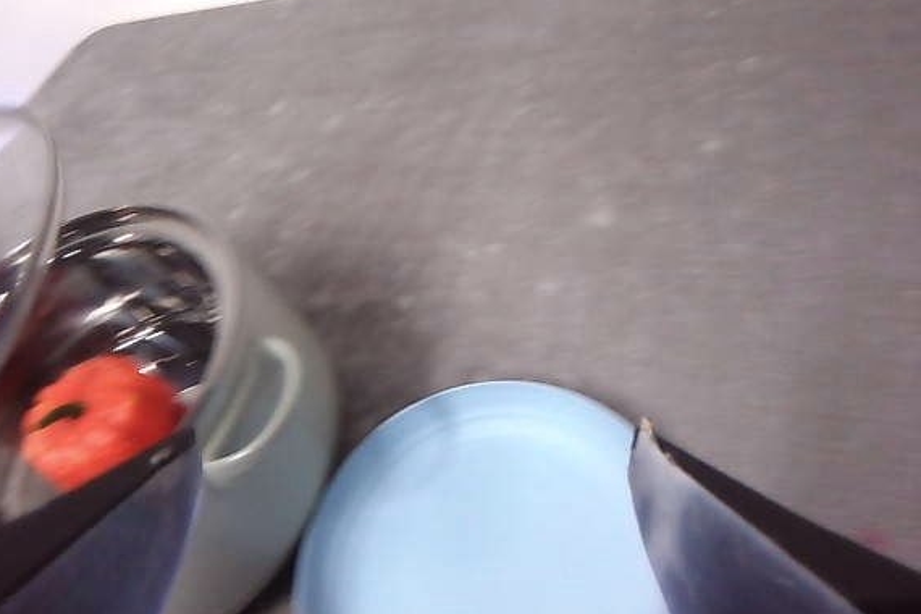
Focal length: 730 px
Query: Lateral offset direction of the steamer relative to the TCP: left or right? Format: JSON
Result: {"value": "left"}
Query: How much approach distance remains between the fingertips and the orange-red pumpkin (cm)? Format: JSON
Result: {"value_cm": 22.5}
Query: The plate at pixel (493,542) left of the gripper? Format: JSON
Result: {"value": false}
Query: Looking at the image, is the orange-red pumpkin situated on the gripper's left or right? Format: JSON
Result: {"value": "left"}
Query: What is the forward (approach-axis) distance from the jaw tips to the steamer (cm)? Format: JSON
Result: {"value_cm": 15.9}
Query: Along the approach direction, how far is the plate past the fingertips (cm)? Format: JSON
Result: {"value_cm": 19.2}
